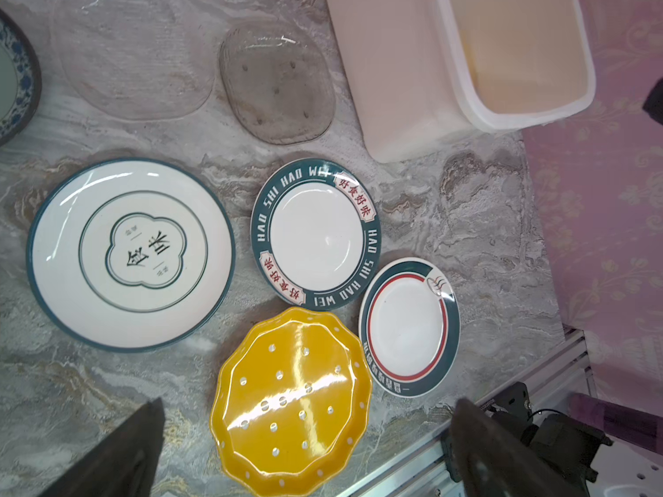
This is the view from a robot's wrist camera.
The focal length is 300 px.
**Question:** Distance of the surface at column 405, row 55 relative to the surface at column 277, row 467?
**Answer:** about 17.6 inches

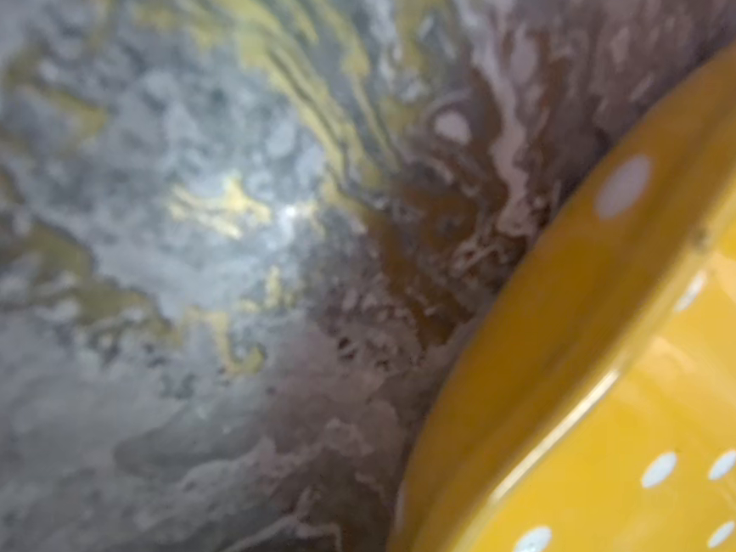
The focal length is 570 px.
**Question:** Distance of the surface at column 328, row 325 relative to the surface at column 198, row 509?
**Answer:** about 1.0 inches

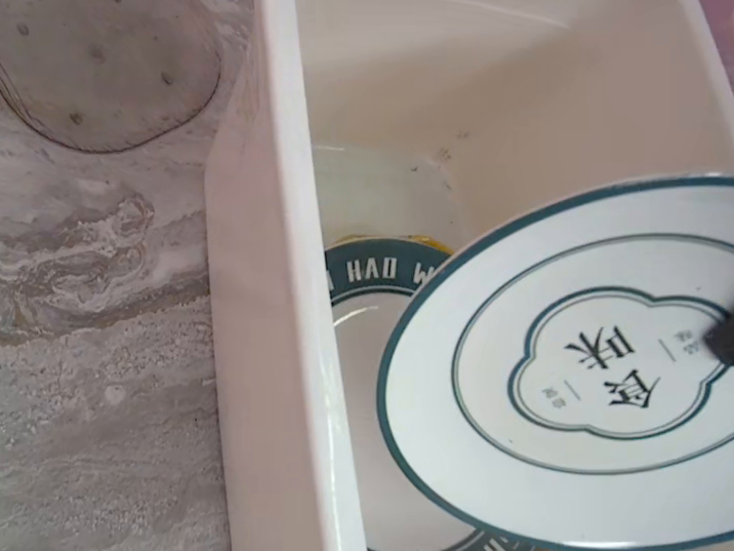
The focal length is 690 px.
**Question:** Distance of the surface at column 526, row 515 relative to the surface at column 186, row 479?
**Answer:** about 6.7 inches

